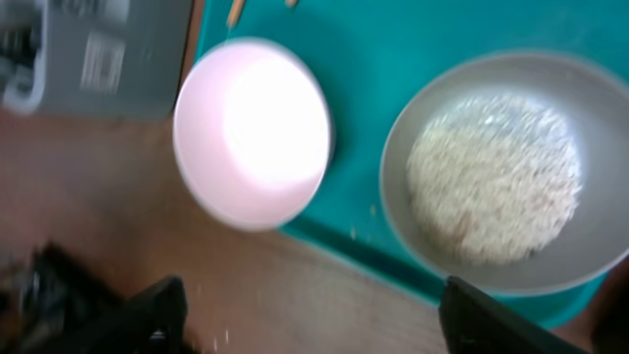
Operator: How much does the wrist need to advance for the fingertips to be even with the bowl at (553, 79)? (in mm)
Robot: It's 88 mm.
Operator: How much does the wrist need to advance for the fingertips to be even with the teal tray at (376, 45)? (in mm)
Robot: It's 159 mm.
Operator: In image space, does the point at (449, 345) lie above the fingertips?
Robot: No.
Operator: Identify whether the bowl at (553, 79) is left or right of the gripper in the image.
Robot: From what I can see, right.
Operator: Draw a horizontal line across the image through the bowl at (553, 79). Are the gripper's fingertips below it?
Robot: Yes.
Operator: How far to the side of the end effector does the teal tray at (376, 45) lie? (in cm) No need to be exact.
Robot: For the teal tray at (376, 45): 4 cm right.
